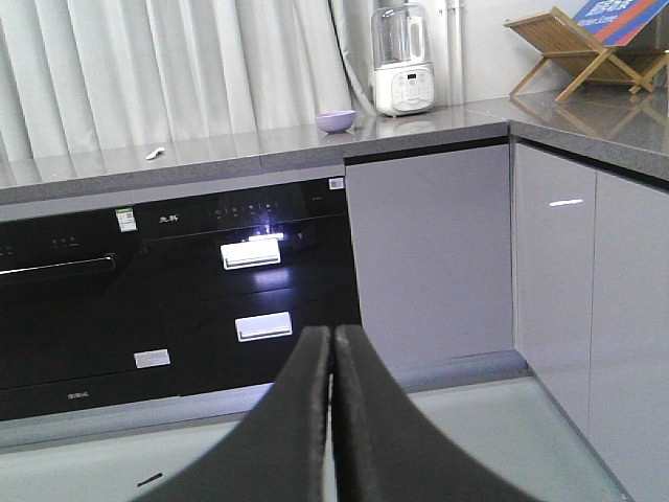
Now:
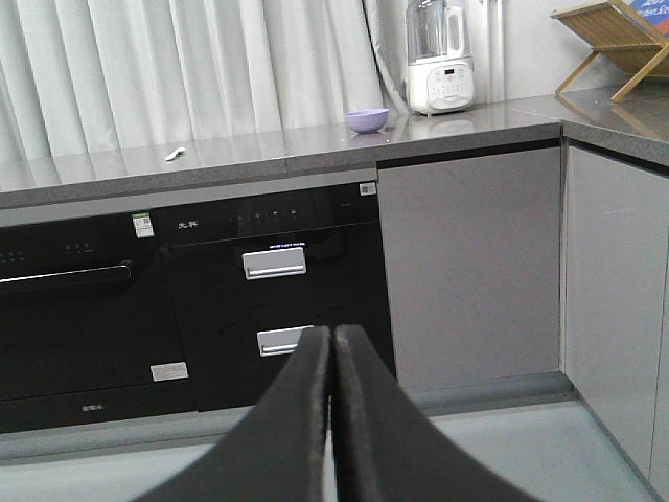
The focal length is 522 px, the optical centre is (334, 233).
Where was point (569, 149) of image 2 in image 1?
[516, 145]
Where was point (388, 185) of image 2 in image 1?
[355, 180]
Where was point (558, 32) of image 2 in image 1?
[511, 40]
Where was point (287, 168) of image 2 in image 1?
[262, 165]
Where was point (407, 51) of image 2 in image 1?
[373, 57]
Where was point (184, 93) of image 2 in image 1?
[162, 97]
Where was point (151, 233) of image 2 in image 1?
[133, 227]
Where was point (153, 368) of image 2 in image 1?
[136, 356]
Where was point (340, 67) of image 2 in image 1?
[311, 72]
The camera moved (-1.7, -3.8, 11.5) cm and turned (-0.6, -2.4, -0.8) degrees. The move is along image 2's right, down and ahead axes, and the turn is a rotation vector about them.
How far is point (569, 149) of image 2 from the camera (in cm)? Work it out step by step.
In image 1: (516, 145)
Lens distortion: small
Without the rotation = (516, 145) rotated by (0.6, 2.4, 0.8) degrees = (543, 141)
Disparity in x = 543 - 569 = -26 px
Pixels from centre = 543 - 334 = 209 px
Depth = (focal length * move right - pixels from centre * move ahead) / disparity = (522 * (-1.7) - 209 * 11.5) / (-26) = (-887.4 - 2403.5) / (-26) = -3290.9 / (-26) = 126.6 cm
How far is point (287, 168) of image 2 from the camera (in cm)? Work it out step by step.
In image 1: (262, 165)
Lens distortion: small
Without the rotation = (262, 165) rotated by (0.6, 2.4, 0.8) degrees = (285, 159)
Disparity in y = 159 - 168 = -9 px, too small to triangulate
Depth ≈ 130.4 cm
